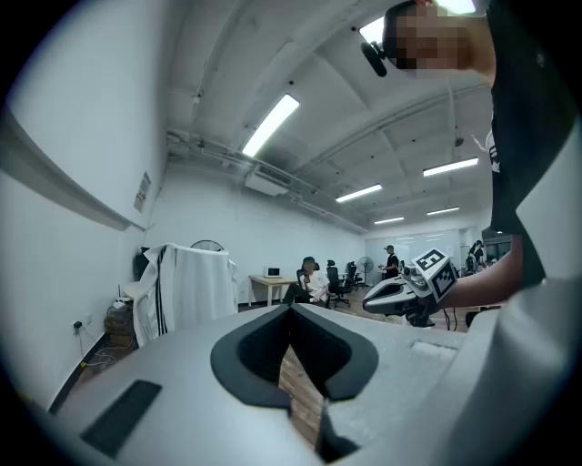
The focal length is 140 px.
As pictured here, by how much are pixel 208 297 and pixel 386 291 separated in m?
0.62

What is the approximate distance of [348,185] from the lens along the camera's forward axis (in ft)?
14.24

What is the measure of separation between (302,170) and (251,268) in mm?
2770

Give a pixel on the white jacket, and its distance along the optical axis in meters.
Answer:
(186, 287), 0.447 meters

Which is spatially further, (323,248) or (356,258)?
(356,258)

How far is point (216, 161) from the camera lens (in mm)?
2778

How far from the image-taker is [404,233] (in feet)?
18.12

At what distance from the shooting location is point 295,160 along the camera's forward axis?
3081 mm

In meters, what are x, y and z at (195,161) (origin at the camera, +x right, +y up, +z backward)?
(-2.127, 1.613, -2.473)

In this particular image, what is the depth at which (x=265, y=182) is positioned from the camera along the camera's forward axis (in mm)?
3004

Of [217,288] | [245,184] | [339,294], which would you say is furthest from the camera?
[339,294]

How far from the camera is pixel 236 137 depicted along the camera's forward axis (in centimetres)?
209.9

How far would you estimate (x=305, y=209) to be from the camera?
14.950 ft

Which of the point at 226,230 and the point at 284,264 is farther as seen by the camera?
the point at 284,264

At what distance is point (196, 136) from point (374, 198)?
6.07 metres

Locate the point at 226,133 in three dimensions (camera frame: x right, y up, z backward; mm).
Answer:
(-1201, 1888, -2093)

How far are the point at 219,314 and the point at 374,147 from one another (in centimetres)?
397.5

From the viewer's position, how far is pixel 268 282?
246.0cm
